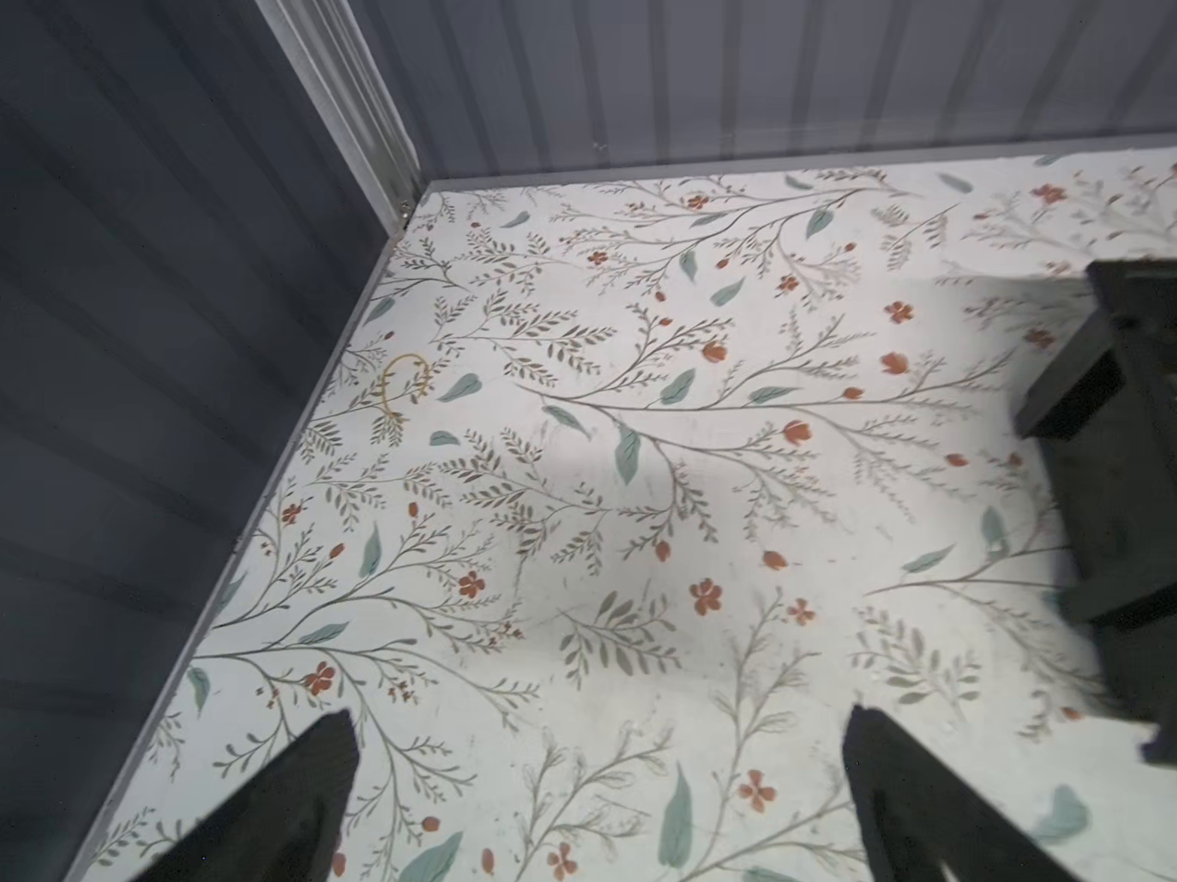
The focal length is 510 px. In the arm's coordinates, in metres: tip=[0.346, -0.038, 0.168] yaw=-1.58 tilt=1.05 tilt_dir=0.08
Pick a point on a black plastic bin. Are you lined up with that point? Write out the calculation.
Black plastic bin: at (1142, 483)
Where the gripper would land if lowered vertically: (652, 773)
Error right in the image ≈ 0.191 m
Error up in the image ≈ 0.082 m
Image right, in the arm's axes = (cos(yaw), sin(yaw)) = (cos(-1.58), sin(-1.58)) = (-0.009, -1.000)
Image up, in the arm's axes = (-sin(yaw), cos(yaw)) = (1.000, -0.009)
Move = error right × image right + error up × image up = 0.191 × (-0.009, -1.000) + 0.082 × (1.000, -0.009) = (0.080, -0.192) m
Target = tip + move = (0.346, -0.038) + (0.080, -0.192) = (0.426, -0.230) m
Length of the move = √(0.080² + (-0.192)²) = 0.208 m
Lined up (within 0.02 m)? 0.208 ≥ 0.02, so no
